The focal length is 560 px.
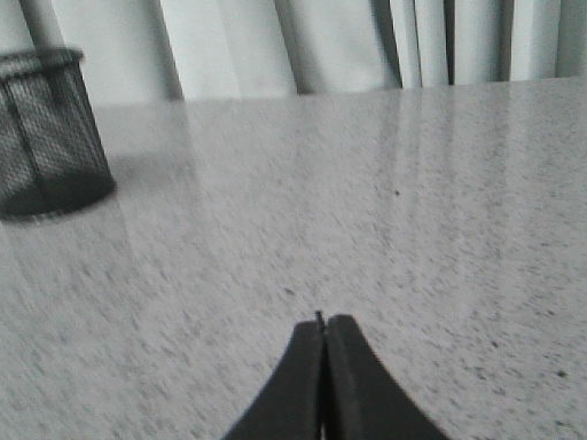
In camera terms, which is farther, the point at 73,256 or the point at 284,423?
the point at 73,256

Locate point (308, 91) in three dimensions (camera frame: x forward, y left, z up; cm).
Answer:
(64.9, -1.8, 15.0)

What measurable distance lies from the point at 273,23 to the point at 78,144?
0.284 meters

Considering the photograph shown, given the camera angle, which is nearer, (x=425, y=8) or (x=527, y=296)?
(x=527, y=296)

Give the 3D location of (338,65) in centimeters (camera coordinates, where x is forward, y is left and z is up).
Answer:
(63.1, -5.1, 17.5)

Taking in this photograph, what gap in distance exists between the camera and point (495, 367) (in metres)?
0.218

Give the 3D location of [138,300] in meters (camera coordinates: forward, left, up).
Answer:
(0.293, 0.079, -0.041)

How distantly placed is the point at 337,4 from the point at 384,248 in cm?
38.3

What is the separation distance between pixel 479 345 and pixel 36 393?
7.25 inches

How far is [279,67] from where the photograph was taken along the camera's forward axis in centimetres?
61.1

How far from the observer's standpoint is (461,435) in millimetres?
192

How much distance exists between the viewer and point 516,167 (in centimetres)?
37.6

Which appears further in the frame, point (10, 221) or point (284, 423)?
point (10, 221)

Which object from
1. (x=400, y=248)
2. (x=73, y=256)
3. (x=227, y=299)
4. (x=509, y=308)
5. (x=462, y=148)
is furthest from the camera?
(x=462, y=148)

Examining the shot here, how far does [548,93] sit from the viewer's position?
0.506m

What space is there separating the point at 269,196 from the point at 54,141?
0.482 feet

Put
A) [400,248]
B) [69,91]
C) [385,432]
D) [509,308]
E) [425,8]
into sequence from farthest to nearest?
[425,8] > [69,91] > [400,248] > [509,308] > [385,432]

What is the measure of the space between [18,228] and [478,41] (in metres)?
0.450

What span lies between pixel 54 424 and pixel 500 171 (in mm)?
297

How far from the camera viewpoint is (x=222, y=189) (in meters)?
0.409

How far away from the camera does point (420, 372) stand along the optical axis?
0.221m

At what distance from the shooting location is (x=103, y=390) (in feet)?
0.782

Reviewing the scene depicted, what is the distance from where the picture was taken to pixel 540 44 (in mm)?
545
